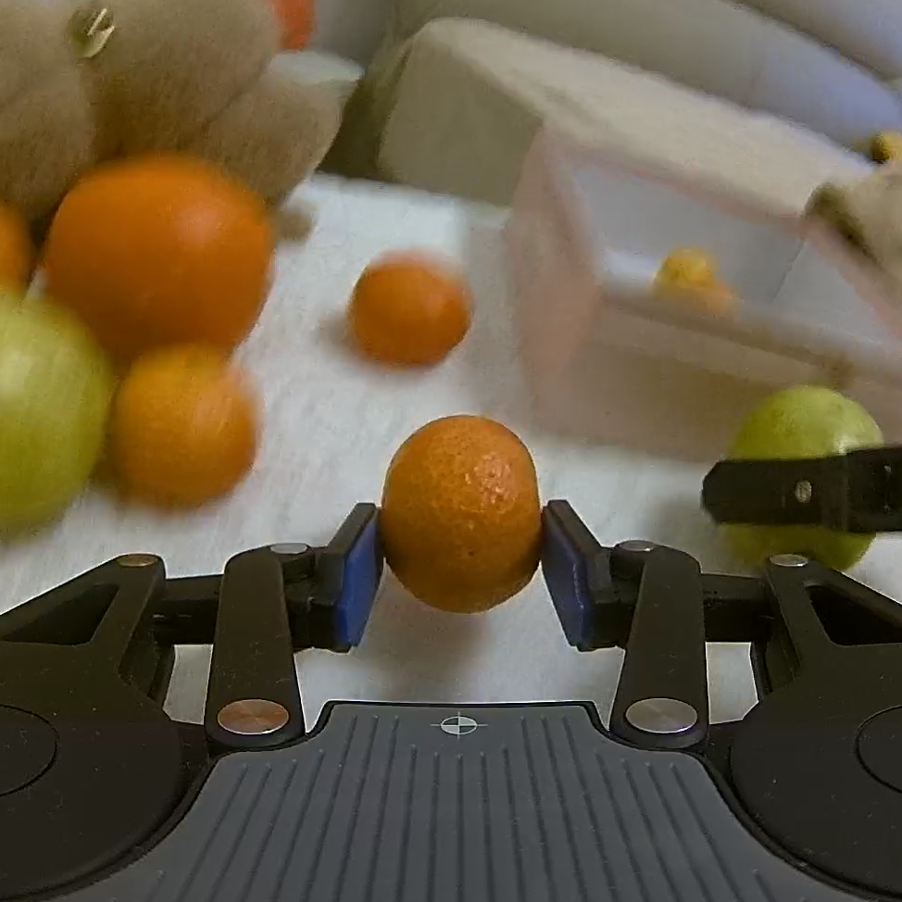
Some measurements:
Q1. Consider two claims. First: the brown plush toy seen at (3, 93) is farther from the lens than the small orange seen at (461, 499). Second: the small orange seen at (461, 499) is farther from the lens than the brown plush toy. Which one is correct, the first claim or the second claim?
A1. The first claim.

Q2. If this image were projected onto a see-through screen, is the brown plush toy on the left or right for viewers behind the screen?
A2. Right.

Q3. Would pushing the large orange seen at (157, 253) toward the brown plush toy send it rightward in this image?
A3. No.

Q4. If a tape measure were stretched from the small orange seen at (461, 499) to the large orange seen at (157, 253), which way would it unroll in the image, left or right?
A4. Left.

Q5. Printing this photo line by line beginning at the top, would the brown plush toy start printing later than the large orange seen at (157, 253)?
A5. No.

